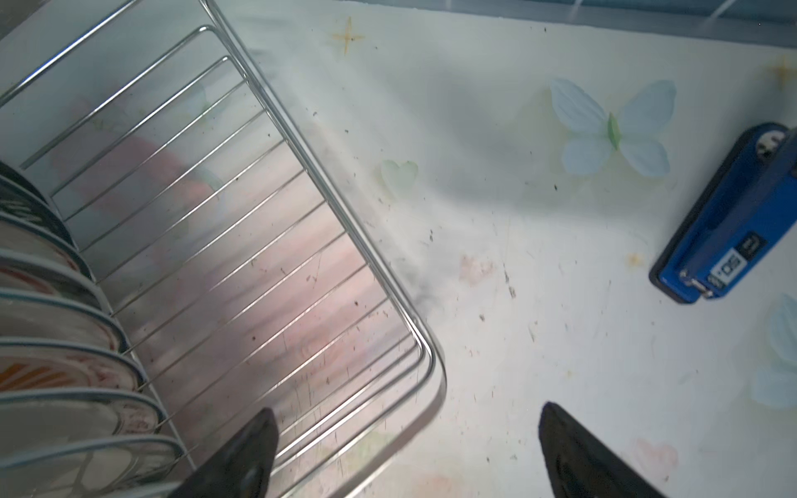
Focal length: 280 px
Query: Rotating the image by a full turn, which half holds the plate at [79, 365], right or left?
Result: left
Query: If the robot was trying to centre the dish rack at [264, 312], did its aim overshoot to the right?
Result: yes
